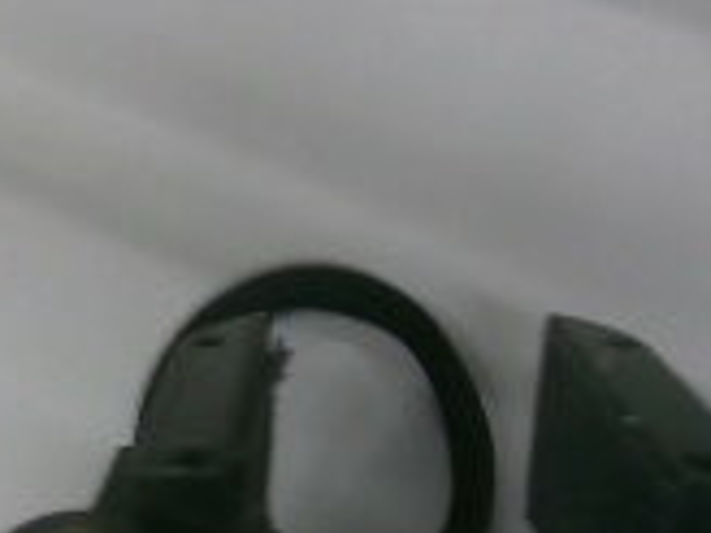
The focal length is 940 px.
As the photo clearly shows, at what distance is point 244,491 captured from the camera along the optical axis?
2.96 inches

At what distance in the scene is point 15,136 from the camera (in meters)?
0.142

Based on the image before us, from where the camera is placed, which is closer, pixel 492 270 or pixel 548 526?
pixel 548 526

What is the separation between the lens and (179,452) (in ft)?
0.247

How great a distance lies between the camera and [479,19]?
152 millimetres

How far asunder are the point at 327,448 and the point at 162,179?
47 millimetres

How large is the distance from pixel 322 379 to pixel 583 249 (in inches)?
1.64

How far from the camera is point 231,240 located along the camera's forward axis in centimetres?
13.6

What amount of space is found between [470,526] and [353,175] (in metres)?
0.053

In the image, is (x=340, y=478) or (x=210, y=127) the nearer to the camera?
(x=340, y=478)

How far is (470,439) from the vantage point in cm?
12.4

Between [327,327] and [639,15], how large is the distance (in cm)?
7.1

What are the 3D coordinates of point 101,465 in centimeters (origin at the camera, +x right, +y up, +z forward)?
(-3.4, -2.7, 12.2)

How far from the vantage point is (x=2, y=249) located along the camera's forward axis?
0.134 metres

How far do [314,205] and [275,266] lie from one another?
11 mm

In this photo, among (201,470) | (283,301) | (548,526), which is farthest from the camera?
(283,301)

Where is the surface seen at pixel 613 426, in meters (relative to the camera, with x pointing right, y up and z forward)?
(0.022, -0.014, 0.082)

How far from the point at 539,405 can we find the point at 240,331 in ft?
0.115

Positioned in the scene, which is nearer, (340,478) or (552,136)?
(340,478)

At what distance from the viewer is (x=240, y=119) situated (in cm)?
14.4

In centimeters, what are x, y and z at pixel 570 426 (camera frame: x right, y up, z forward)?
(2.1, -1.6, 9.1)

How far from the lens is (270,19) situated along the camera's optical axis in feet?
0.495

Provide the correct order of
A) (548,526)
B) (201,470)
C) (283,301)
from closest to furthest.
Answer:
(201,470) < (548,526) < (283,301)
